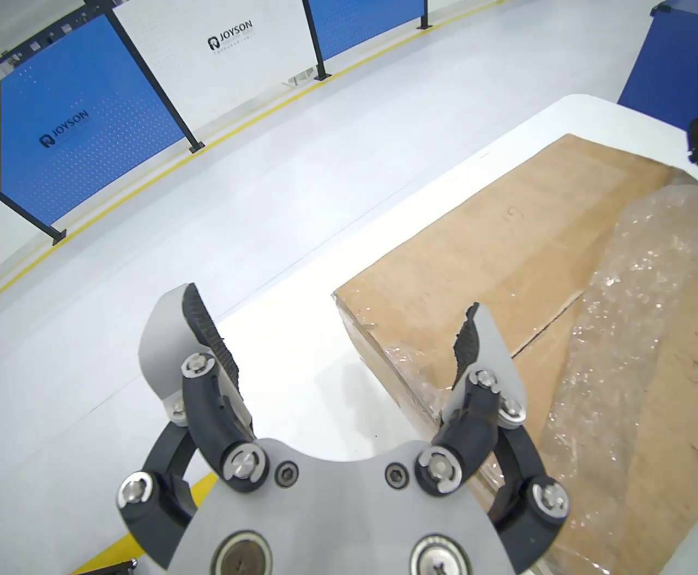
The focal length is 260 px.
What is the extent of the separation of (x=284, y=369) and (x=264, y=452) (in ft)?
1.02

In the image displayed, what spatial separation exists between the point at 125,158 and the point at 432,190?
272.3 centimetres

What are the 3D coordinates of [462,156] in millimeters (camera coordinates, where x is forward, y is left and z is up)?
(1493, -726, 803)

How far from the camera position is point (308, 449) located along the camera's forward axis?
11.90 inches

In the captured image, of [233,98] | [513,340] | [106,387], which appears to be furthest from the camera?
[233,98]

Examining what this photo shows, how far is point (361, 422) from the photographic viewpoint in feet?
1.00

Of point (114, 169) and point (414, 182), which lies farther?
point (114, 169)

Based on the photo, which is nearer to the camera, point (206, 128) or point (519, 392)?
point (519, 392)

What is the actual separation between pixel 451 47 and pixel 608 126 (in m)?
2.84

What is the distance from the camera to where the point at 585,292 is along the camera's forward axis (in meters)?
0.17

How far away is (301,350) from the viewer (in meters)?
0.37

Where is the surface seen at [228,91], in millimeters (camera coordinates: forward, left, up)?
(2259, 988, 1823)

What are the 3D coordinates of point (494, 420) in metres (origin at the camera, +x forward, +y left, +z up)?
(0.072, -0.044, -0.036)

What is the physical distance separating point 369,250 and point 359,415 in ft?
0.83

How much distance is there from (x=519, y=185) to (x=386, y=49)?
138.18 inches

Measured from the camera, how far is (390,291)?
0.20m

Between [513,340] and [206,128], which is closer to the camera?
[513,340]

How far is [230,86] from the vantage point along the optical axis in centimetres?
224.6

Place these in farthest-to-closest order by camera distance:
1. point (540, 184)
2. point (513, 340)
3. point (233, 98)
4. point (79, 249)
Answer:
point (233, 98) > point (79, 249) > point (540, 184) > point (513, 340)

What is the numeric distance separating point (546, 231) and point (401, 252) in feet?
0.38

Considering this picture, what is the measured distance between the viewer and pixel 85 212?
2.16m

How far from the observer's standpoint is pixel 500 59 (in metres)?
2.05

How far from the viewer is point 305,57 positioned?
8.032 ft
